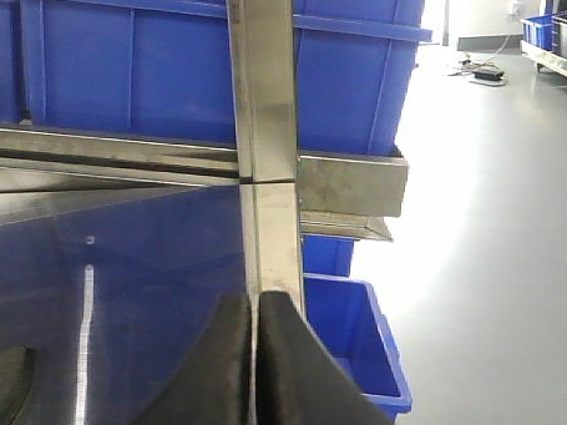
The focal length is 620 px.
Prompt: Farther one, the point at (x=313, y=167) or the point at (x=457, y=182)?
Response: The point at (x=457, y=182).

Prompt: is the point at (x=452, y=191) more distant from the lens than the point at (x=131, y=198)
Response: Yes.

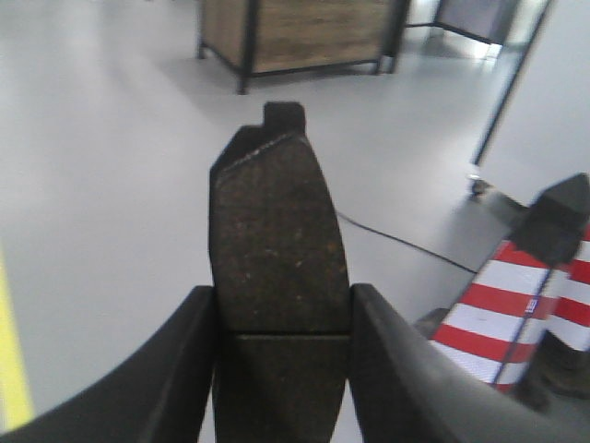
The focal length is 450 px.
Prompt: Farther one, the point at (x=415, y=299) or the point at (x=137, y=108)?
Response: The point at (x=137, y=108).

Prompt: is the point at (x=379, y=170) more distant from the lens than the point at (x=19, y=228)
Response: Yes.

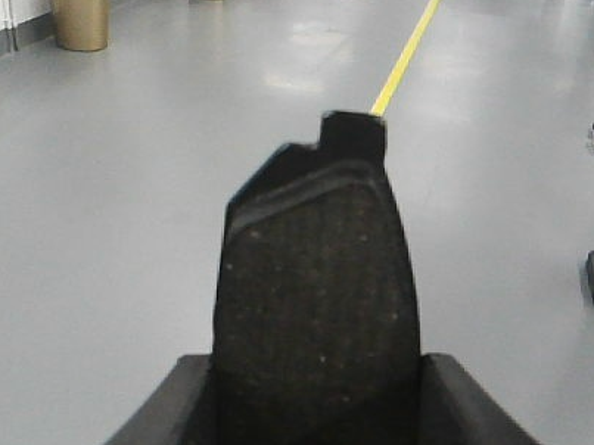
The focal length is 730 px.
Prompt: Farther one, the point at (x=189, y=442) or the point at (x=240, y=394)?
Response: The point at (x=240, y=394).

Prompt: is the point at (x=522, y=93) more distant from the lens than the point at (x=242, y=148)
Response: Yes.

